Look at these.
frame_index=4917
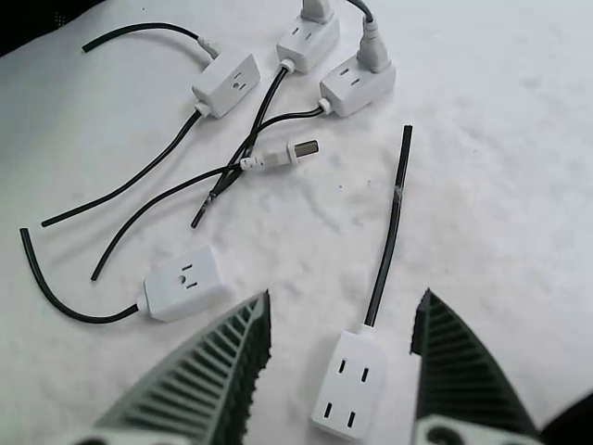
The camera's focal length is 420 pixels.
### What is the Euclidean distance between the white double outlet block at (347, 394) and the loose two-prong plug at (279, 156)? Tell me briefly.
Roughly 5.1 in.

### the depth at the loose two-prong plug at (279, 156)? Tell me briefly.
That's 9.5 in.

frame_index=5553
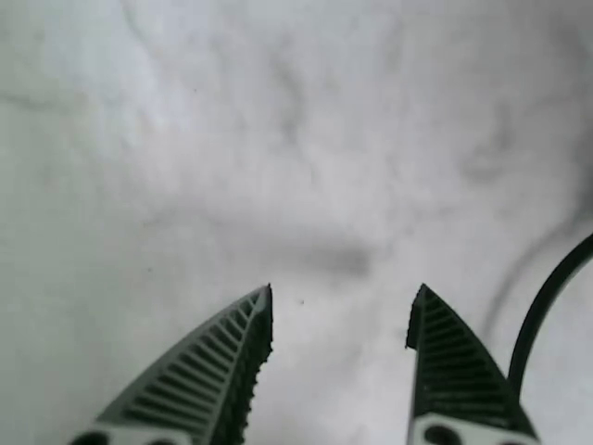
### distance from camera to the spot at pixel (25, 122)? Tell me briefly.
It's about 4.7 in away.

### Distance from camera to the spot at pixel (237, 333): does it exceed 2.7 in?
Yes

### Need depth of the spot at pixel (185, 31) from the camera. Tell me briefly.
I'd say 4.3 in.

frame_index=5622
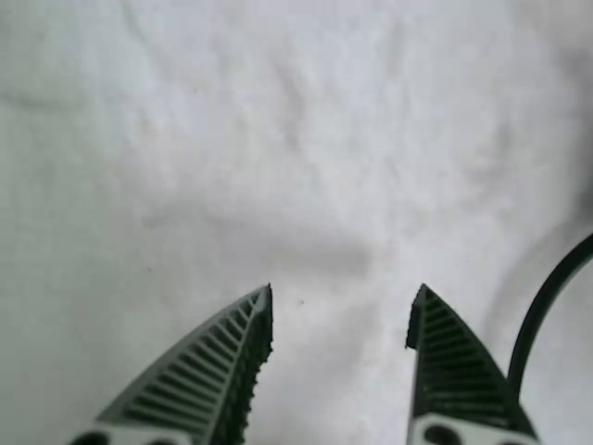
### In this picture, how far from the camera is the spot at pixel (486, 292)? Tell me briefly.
Close to 5.0 in.

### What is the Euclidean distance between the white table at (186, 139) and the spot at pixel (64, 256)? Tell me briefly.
I'd say 2.2 in.

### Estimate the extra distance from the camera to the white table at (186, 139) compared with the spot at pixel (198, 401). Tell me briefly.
Approximately 1.4 in.

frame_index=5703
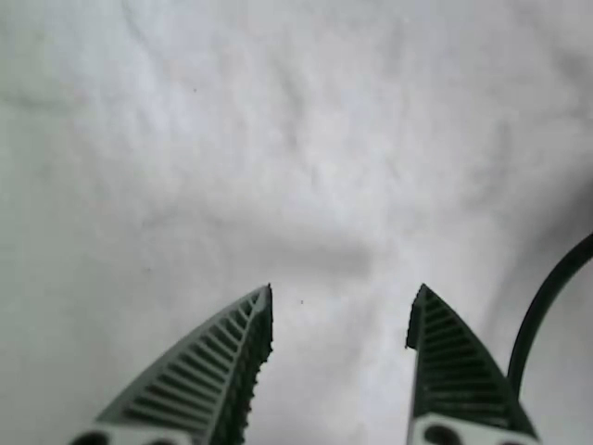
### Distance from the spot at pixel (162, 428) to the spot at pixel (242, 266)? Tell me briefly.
Just about 2.4 in.

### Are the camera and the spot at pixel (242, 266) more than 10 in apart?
No

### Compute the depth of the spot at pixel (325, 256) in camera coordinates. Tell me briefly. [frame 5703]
It's 4.9 in away.

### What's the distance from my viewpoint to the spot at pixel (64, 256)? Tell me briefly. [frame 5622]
Its depth is about 5.2 in.

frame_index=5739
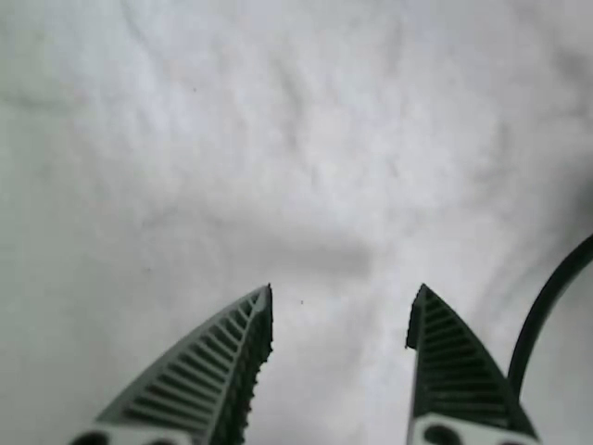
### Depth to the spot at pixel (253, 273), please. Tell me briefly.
Approximately 5.1 in.

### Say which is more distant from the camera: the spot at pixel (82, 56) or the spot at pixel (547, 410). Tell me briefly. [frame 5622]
The spot at pixel (547, 410) is farther.

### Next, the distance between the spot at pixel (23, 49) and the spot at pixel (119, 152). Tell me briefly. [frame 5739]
About 1.4 in, straight-line.

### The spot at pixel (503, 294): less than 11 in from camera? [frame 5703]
Yes

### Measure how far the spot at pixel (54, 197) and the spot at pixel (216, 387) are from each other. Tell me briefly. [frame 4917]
Approximately 9.1 in.

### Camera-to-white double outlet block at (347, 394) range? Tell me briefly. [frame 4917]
The depth is 7.9 in.

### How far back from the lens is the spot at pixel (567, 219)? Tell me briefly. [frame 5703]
The depth is 4.6 in.

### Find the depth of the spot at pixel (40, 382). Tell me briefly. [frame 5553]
About 5.8 in from the camera.

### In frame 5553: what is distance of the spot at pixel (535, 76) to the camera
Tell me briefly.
It's 4.2 in away.

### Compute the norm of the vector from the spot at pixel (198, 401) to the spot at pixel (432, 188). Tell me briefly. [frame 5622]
Just about 3.2 in.

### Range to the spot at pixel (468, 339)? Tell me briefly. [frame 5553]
I'd say 3.8 in.

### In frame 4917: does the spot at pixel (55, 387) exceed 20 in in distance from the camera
No

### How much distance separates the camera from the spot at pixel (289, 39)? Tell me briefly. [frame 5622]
About 4.2 in from the camera.

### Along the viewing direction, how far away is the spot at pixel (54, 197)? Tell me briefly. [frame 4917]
10.8 in, roughly.

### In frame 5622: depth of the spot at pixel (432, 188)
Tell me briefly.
Around 4.6 in.

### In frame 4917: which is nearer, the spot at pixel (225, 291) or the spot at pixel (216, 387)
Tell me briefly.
Looks like the spot at pixel (216, 387).

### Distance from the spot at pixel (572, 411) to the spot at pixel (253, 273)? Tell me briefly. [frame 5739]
Somewhere around 4.6 in.

